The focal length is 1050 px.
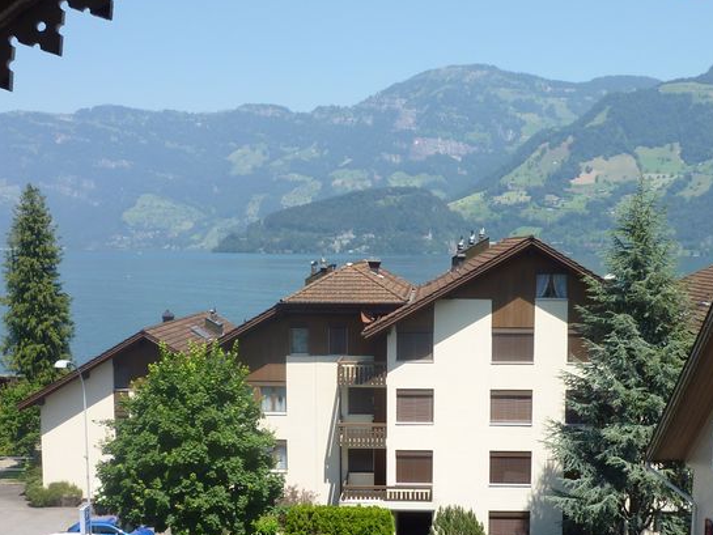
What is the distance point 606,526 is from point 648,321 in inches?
185

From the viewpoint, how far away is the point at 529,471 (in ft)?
84.0

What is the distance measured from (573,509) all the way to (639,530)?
166 centimetres

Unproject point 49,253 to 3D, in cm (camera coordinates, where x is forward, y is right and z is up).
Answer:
(4292, -1231, 53)

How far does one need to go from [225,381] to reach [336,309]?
429 centimetres

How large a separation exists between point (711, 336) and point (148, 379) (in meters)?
14.2

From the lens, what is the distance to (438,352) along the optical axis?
83.7ft

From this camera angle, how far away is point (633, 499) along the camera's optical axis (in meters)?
23.2

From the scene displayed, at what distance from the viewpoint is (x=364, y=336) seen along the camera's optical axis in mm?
25164

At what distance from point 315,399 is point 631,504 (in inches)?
335

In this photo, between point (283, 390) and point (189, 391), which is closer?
point (189, 391)

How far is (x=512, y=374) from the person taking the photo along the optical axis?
25407mm

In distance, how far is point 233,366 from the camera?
79.7 feet

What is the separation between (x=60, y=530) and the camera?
94.0 feet

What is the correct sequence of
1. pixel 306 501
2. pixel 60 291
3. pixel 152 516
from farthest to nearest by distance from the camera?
pixel 60 291, pixel 306 501, pixel 152 516

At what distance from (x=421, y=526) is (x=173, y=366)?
27.1ft

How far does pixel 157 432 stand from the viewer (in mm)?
22579

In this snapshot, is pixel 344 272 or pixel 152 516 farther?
pixel 344 272

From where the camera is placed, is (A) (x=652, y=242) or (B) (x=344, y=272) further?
(B) (x=344, y=272)

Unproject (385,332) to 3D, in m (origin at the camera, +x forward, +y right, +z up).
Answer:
(26.06, 0.72, -1.63)

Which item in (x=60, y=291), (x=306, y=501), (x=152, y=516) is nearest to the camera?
(x=152, y=516)

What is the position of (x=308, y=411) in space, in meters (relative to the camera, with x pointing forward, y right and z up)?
(27.30, -1.26, -3.76)

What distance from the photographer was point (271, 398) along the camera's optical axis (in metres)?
27.5
